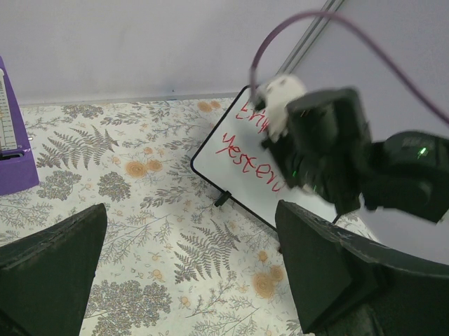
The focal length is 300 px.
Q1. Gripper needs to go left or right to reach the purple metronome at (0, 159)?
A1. Left, that's it.

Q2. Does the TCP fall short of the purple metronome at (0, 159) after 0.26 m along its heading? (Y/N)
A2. N

